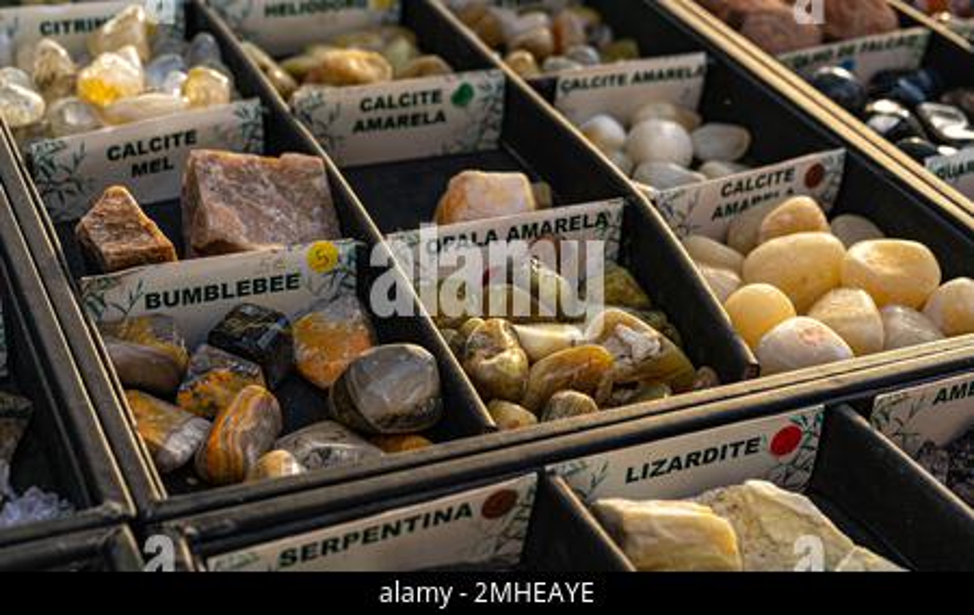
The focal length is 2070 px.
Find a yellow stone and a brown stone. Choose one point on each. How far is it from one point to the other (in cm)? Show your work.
Yellow stone: at (892, 271), depth ≈ 60.4 cm
Brown stone: at (254, 202), depth ≈ 60.3 cm
Offset in the image plane ≈ 18.8 cm
Depth offset = 60.4 - 60.3 = 0.1 cm
Straight-line distance = sqrt(offset in the image plane^2 + depth offset^2) = sqrt(18.8^2 + 0.1^2) = 18.8 cm
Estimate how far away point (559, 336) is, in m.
0.578
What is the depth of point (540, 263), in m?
0.604
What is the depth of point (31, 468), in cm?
53.0
